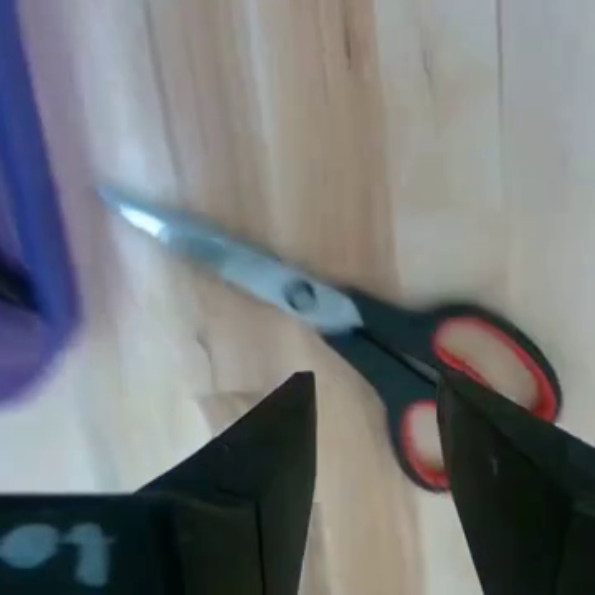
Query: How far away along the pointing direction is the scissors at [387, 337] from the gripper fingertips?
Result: 9.4 centimetres
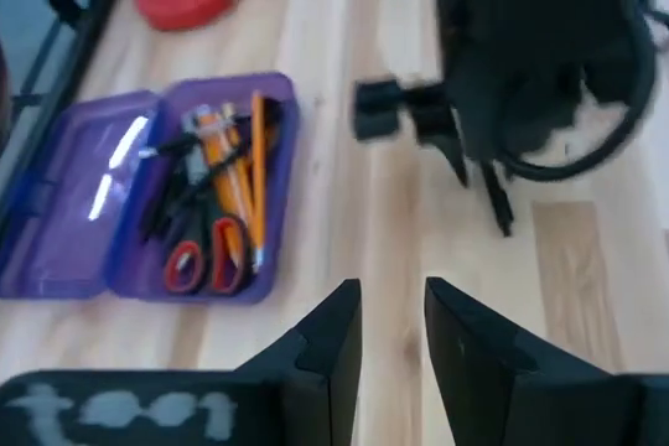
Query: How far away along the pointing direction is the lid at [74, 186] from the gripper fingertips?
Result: 30.2 centimetres
